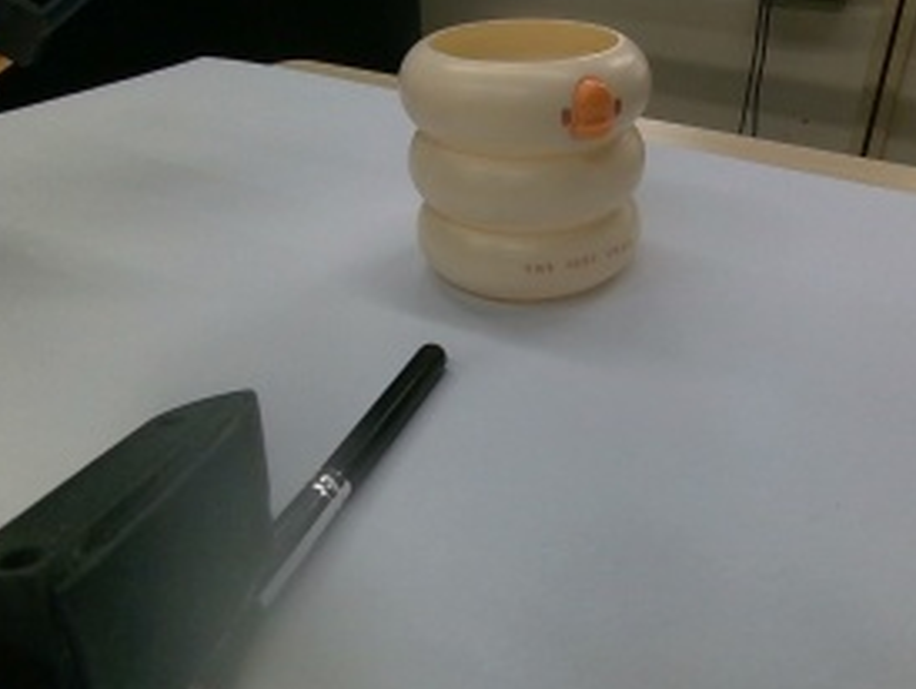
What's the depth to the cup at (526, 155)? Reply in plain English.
In camera coordinates, the cup at (526, 155) has a depth of 27.5cm.

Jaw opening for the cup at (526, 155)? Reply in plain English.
The cup at (526, 155) is roughly 9.7cm across.

